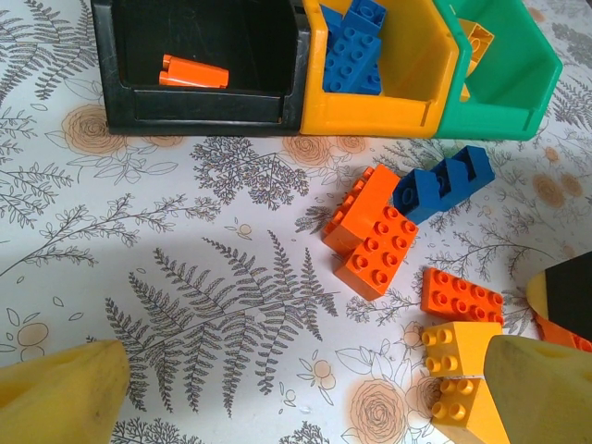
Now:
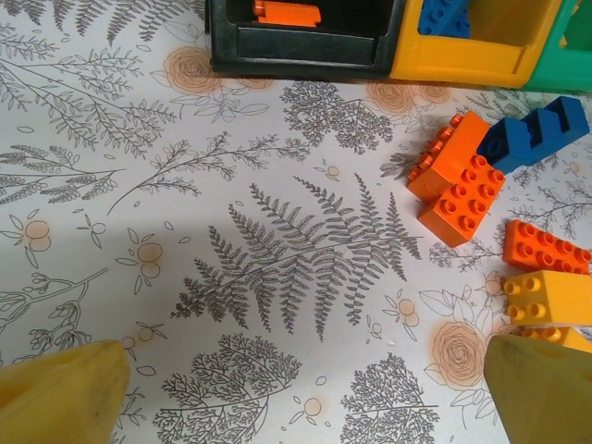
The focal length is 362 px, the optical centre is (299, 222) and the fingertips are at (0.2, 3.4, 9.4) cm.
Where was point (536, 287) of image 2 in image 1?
[448, 339]
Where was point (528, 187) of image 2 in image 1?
[444, 232]
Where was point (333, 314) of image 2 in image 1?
[243, 385]
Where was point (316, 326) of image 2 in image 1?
[224, 400]
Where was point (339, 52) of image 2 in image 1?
[244, 111]
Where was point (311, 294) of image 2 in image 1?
[219, 365]
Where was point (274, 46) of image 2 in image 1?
[175, 108]
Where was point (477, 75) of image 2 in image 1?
[387, 128]
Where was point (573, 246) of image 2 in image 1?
[486, 290]
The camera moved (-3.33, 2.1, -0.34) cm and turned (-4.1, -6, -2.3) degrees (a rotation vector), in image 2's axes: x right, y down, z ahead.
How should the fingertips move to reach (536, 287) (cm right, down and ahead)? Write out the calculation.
Same point in image 1: (448, 339)
Lens distortion: small
Without the rotation = (448, 339) rotated by (4.1, 6, 2.3) degrees = (486, 323)
Parallax in x = 486 − 536 = -50 px
Pixels from centre = 486 − 299 = 187 px
Depth = (focal length × move right − pixels from centre × move ahead) / parallax = (362 × (-3.33) − 187 × (-0.34)) / (-50) = (-1205.46 − (-63.58)) / (-50) = -1141.88 / (-50) = 22.8 cm
Right of the camera ≈ 15.2 cm
Down from the camera ≈ 4.2 cm
From the fingertips = (right, down, depth) − fingertips = (15.2, 4.2, 22.8) − (0.2, 3.4, 9.4) = (15.0, 0.8, 13.4) cm
Would the fingertips close on that exact spot? no
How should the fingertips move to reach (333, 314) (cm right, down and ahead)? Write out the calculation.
Same point in image 1: (243, 385)
Lens distortion: small
Without the rotation = (243, 385) rotated by (4.1, 6, 2.3) degrees = (277, 352)
Parallax in x = 277 − 333 = -56 px
Pixels from centre = 277 − 299 = -22 px
Depth = (focal length × move right − pixels from centre × move ahead) / parallax = (362 × (-3.33) − (-22) × (-0.34)) / (-56) = (-1205.46 − 7.48) / (-56) = -1212.94 / (-56) = 21.7 cm
Right of the camera = (x − centre x) × depth / focal length = (333 − 299) × 21.7 / 362 = 2.0 cm
Down from the camera = (y − centre y) × depth / focal length = (314 − 222) × 21.7 / 362 = 5.5 cm
From the fingertips = (right, down, depth) − fingertips = (2.0, 5.5, 21.7) − (0.2, 3.4, 9.4) = (1.8, 2.1, 12.3) cm
Would the fingertips close on that exact spot? no
